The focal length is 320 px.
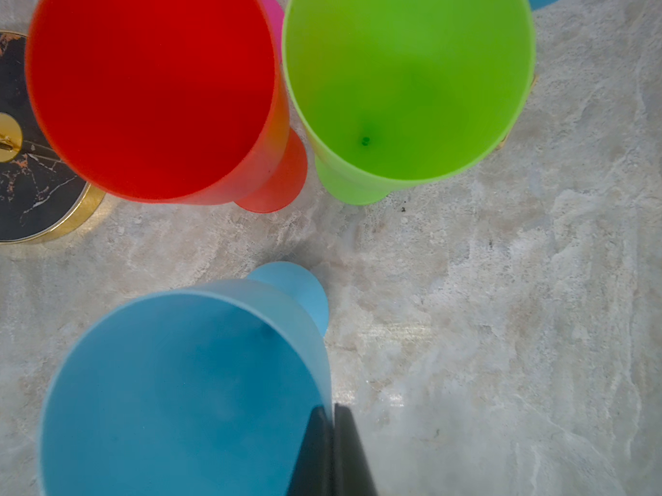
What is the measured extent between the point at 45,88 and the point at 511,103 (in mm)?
158

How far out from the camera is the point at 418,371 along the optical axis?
0.915ft

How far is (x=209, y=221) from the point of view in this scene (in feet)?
0.894

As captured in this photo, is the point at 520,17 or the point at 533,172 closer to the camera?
the point at 520,17

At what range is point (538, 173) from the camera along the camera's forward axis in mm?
270

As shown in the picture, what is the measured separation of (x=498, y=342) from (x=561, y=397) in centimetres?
7.0

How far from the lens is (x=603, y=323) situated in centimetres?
27.7

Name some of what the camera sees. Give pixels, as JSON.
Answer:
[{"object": "blue wine glass", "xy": [183, 402]}]

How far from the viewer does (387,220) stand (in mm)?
273

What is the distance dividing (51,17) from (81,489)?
0.139 metres

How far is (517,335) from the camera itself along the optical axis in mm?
277

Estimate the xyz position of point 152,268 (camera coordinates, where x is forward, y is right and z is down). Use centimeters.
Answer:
(27.4, -15.1, 1.6)

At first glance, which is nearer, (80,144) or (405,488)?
(80,144)

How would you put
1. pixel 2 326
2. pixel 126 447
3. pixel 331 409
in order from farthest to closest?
1. pixel 2 326
2. pixel 126 447
3. pixel 331 409

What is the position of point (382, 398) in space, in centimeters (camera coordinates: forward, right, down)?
(28.0, 4.3, 12.0)

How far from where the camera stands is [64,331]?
0.909 ft

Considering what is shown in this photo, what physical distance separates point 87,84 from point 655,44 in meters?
0.400

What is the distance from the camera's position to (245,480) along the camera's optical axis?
12.4cm
